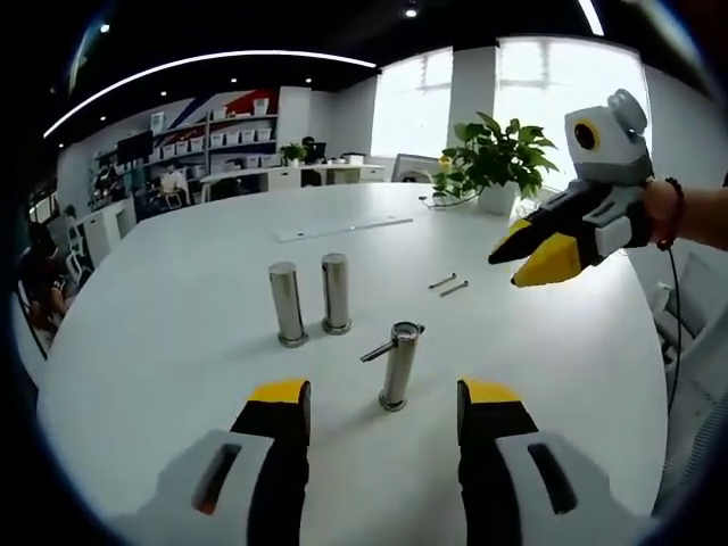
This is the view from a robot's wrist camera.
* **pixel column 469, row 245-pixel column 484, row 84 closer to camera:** Pixel column 469, row 245.
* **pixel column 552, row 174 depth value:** 173 cm.
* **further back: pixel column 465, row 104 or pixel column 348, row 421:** Pixel column 465, row 104.
